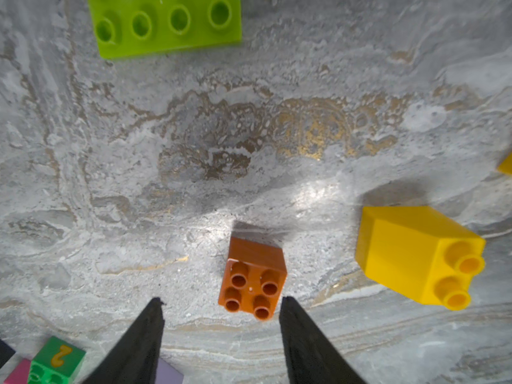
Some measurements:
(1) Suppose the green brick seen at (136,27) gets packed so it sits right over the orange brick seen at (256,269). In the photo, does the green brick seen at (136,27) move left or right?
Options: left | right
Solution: right
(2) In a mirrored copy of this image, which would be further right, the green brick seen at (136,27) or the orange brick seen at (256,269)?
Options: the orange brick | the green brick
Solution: the green brick
